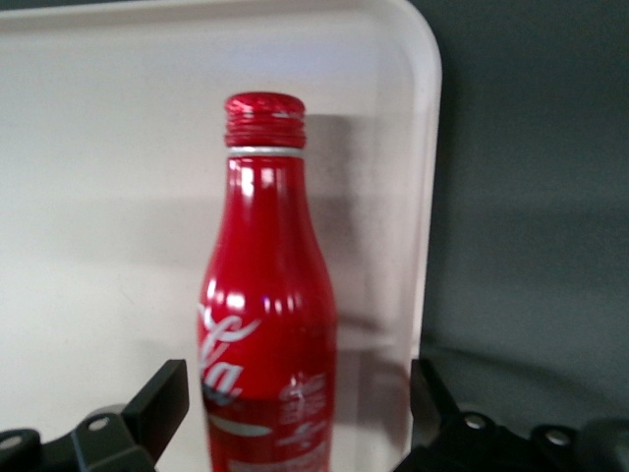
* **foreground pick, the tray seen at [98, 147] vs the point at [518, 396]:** The point at [518, 396]
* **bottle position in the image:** [265, 324]
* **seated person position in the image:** Not found
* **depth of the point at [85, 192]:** 18.9 centimeters
